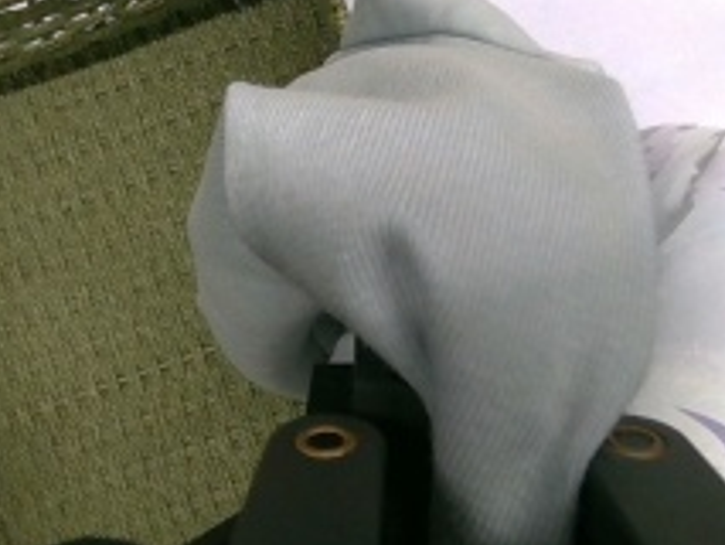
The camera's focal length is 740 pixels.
<question>Which is the more distant of the spot at pixel column 488, row 481 and the spot at pixel column 93, row 298?</question>
<answer>The spot at pixel column 93, row 298</answer>
<question>Depth estimate for the spot at pixel column 423, row 427, please.</question>
<answer>8.2 cm</answer>
<question>Judge whether the spot at pixel column 430, row 178 lies more than 3 cm away from the camera. (yes/no)</question>
<answer>Yes</answer>
<question>How far back from the lens is the spot at pixel column 90, row 444?</question>
<answer>39.5 cm</answer>
<question>Kindly provide the distance between the spot at pixel column 423, row 427 and the spot at pixel column 488, row 481.</question>
<answer>1.1 cm</answer>
<question>Range to the spot at pixel column 634, row 274?</question>
<answer>7.5 cm</answer>
<question>At what distance from the camera does the spot at pixel column 328, row 390 appear?</question>
<answer>9.2 cm</answer>
